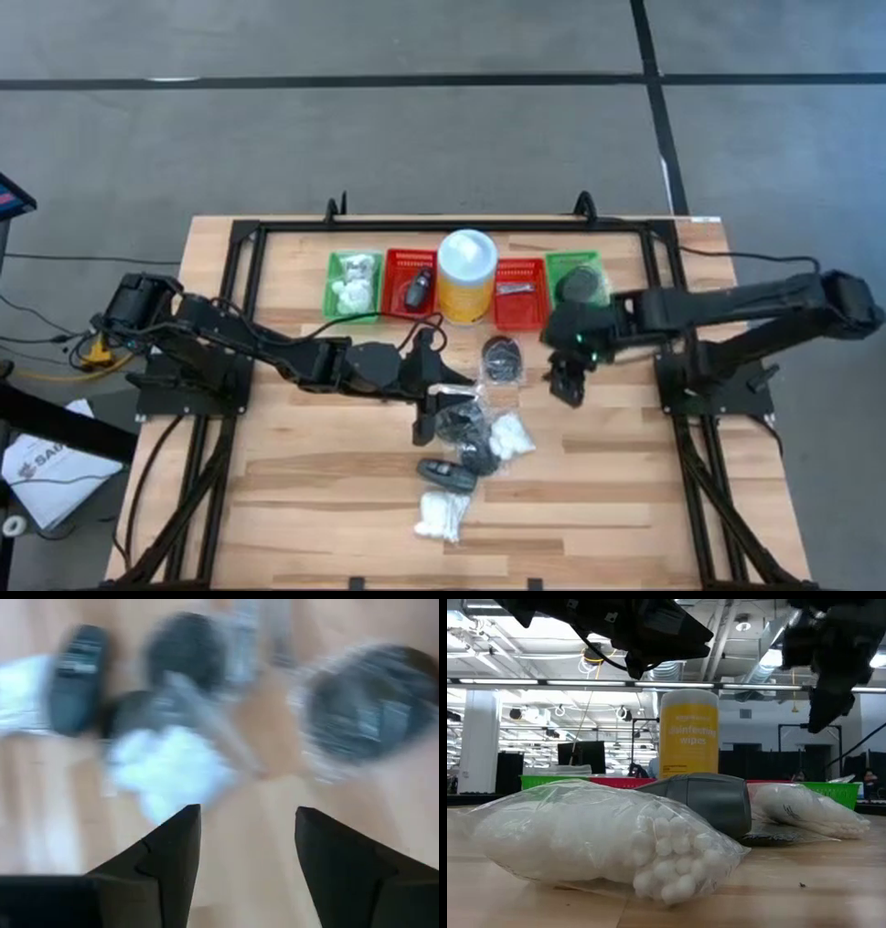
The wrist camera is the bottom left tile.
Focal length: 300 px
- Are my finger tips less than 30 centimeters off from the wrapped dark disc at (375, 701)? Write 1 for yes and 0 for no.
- 1
